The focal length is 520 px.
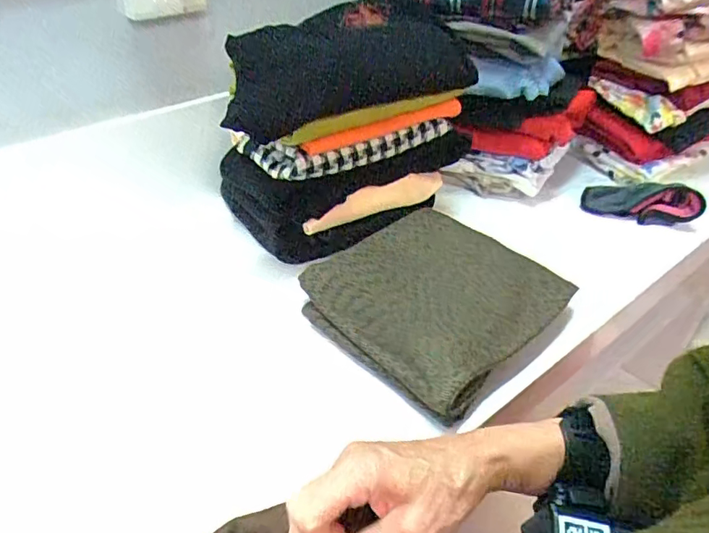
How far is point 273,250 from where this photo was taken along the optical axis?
0.650 meters

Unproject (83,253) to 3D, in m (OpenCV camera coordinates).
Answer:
(-0.364, -0.017, 0.700)

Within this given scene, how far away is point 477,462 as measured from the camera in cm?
30.7

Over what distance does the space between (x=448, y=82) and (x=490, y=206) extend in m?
0.188

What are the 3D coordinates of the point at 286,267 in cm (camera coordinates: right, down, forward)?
(-7.9, 0.1, 60.6)

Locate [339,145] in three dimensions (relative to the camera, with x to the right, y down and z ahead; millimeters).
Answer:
(-15, -124, 535)

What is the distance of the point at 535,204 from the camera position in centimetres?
72.7

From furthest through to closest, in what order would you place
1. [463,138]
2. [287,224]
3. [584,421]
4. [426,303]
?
1. [463,138]
2. [287,224]
3. [426,303]
4. [584,421]

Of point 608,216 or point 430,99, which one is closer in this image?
point 430,99

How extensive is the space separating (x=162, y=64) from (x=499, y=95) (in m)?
0.412

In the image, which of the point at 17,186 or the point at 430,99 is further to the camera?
the point at 17,186

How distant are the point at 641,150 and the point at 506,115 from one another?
0.230 meters

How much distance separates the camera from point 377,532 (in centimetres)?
28.9

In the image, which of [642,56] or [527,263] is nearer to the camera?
[527,263]

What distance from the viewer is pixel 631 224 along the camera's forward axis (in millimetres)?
689

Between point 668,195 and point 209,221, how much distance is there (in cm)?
60.4

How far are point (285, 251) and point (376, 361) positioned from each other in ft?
0.736

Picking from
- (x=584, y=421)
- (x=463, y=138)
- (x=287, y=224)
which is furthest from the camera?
(x=463, y=138)

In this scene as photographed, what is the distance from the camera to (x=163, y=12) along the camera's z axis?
1.881ft

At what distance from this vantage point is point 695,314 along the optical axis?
1076mm

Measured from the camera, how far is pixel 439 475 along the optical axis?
11.60 inches

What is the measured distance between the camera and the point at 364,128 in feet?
1.755

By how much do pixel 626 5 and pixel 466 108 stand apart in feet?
0.874
